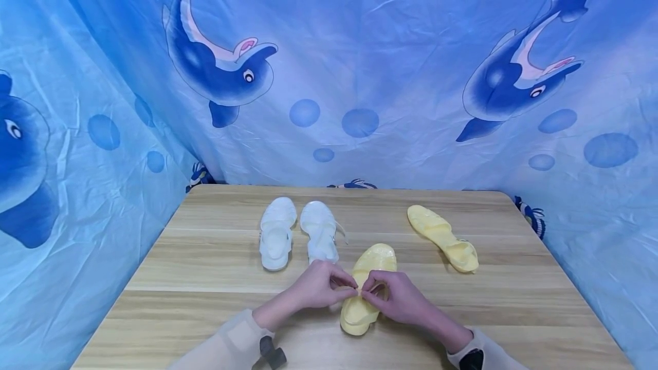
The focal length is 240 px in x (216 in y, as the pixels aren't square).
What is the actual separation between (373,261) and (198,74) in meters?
0.600

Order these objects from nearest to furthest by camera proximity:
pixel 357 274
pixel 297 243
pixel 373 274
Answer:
pixel 373 274 → pixel 357 274 → pixel 297 243

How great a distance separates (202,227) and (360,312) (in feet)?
1.509

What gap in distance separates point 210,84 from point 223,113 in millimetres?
76

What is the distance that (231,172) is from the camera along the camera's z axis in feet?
2.404

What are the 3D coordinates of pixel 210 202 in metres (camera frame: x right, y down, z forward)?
(-0.360, 0.057, 0.695)

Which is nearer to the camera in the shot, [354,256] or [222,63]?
[222,63]

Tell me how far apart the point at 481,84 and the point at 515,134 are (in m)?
0.205

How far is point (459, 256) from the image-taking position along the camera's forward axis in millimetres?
559

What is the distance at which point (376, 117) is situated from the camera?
563mm

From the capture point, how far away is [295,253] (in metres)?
0.588

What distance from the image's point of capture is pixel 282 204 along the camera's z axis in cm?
67.3

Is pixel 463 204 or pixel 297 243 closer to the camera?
pixel 297 243

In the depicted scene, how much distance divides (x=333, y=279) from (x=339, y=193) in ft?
1.011

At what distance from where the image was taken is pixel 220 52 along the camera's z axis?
0.469m

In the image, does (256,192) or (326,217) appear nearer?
(326,217)

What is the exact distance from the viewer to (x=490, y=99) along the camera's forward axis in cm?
52.8

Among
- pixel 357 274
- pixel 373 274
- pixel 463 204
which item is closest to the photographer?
pixel 373 274

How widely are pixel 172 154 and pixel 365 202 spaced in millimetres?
557

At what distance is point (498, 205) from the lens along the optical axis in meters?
0.715

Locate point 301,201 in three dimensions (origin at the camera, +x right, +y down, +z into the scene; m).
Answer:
(-0.103, 0.058, 0.740)

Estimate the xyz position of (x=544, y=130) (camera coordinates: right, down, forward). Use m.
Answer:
(0.535, -0.153, 0.608)

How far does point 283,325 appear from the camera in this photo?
47.5 cm
